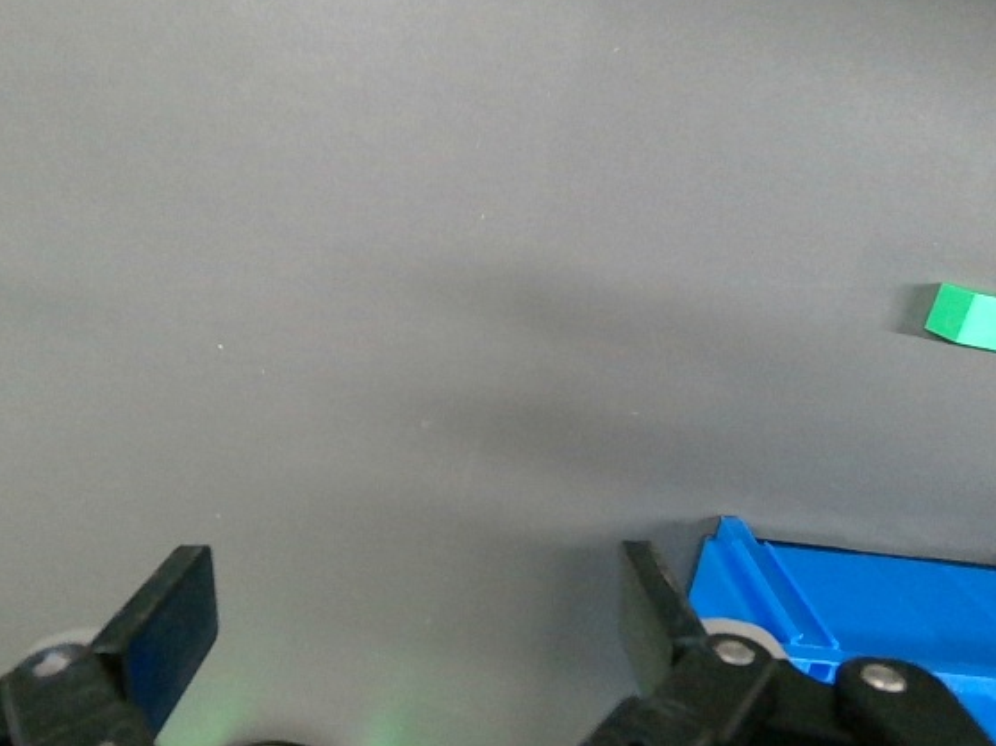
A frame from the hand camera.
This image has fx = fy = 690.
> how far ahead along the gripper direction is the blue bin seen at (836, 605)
29.2 centimetres
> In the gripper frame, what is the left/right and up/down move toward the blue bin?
26.5 centimetres right, 15.4 centimetres down
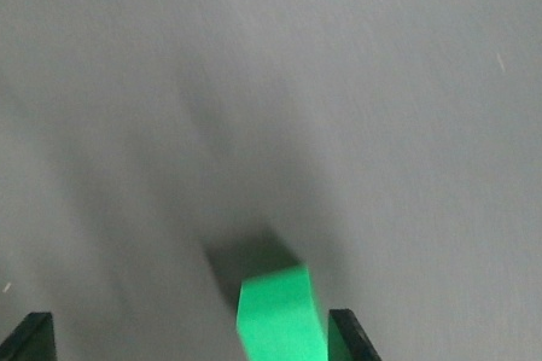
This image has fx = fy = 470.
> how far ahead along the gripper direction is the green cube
3.8 centimetres
